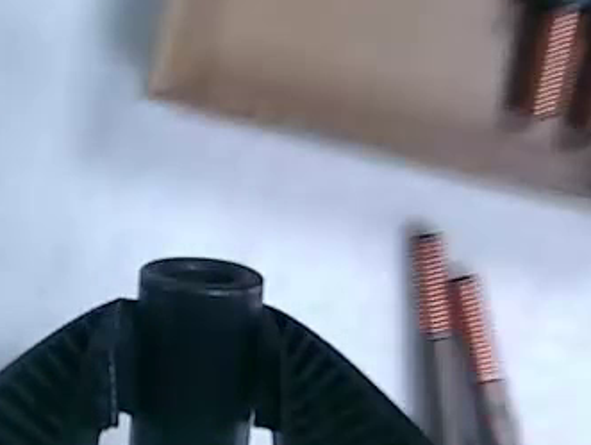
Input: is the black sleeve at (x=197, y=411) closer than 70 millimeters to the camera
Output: no
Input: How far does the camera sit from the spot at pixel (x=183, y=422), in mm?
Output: Looks like 122 millimeters.
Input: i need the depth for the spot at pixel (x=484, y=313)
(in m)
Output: The spot at pixel (x=484, y=313) sits about 0.240 meters away.
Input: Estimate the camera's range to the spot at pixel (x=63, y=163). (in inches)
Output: 9.9 inches.
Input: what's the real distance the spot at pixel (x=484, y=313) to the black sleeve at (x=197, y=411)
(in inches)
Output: Around 5.4 inches, point to point.
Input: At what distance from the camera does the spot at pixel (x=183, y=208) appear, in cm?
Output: Roughly 25.0 centimeters.
